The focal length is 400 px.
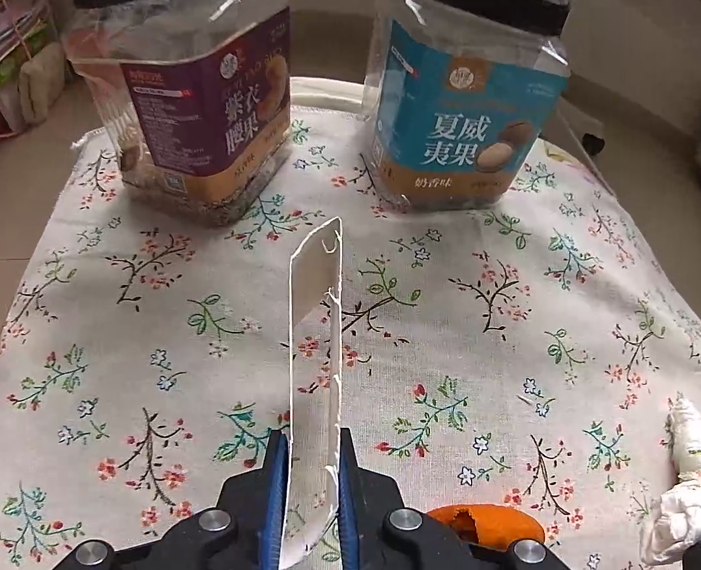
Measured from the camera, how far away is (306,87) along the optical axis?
0.979 ft

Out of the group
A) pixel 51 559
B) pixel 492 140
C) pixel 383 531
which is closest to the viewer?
pixel 383 531

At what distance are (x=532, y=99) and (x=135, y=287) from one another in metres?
0.239

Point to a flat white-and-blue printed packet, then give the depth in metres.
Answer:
(314,355), 0.194 metres

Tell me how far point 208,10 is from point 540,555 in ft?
0.667

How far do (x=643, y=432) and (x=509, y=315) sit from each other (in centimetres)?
12.5

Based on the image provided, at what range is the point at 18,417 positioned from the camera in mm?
150

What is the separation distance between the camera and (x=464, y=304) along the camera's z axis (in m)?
0.220

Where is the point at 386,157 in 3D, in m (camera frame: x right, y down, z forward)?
(0.022, -0.076, 0.230)

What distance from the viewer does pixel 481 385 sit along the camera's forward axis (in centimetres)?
19.9

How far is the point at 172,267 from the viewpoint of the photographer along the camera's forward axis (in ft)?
0.688

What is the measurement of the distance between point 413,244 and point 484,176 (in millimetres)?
64

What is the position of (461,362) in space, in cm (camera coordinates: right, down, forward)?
(5.9, 3.9, 20.3)

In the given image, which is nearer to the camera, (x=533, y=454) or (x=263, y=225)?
(x=533, y=454)

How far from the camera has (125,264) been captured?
20.7cm

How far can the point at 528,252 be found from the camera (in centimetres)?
24.9

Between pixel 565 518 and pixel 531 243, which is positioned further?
pixel 531 243

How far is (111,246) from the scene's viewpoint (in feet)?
0.702
